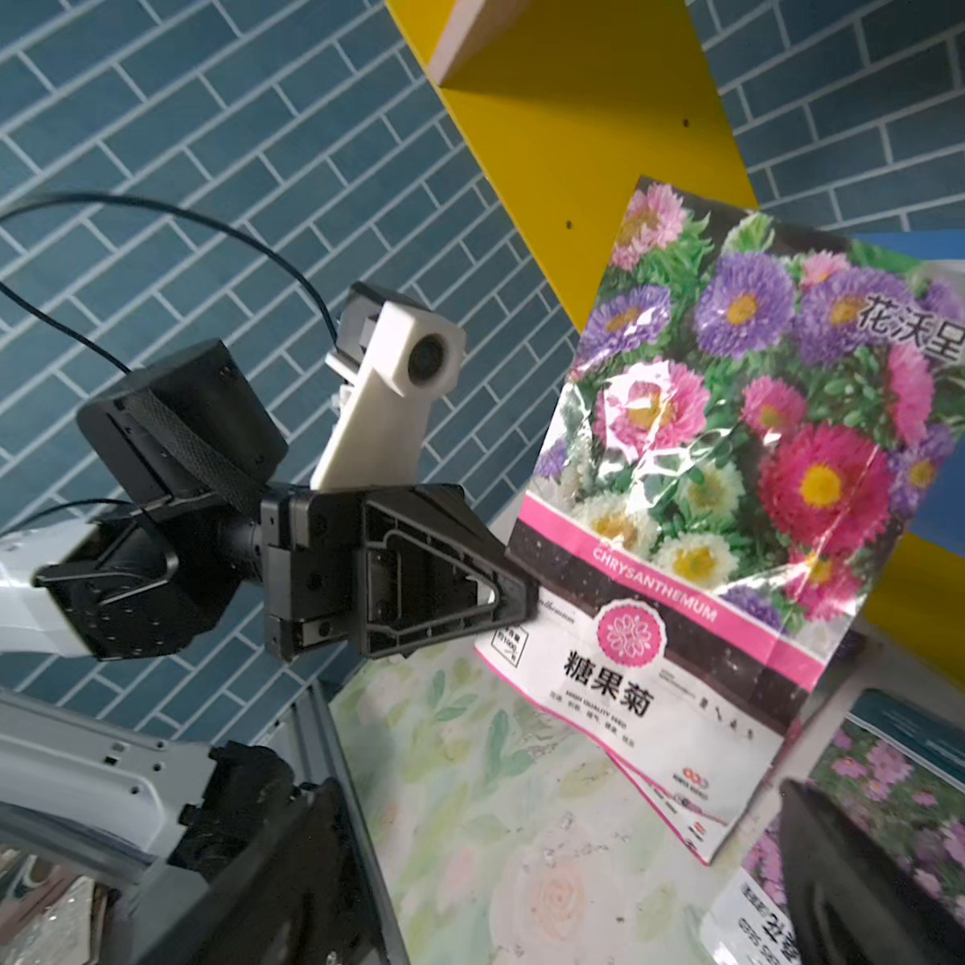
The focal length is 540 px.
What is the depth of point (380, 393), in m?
0.215
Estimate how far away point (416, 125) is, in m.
0.718
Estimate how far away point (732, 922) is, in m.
0.301
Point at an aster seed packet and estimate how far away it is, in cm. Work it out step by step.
Pixel: (788, 363)
Edge pixels: (561, 391), (879, 571)
Span in pixels = √((879 − 561)² + (571 − 391)²) = 365 px
Actual span ≈ 11.2 cm
Depth = focal length × actual span / span in pixels = 540 × 11.2 / 365 = 16.6 cm
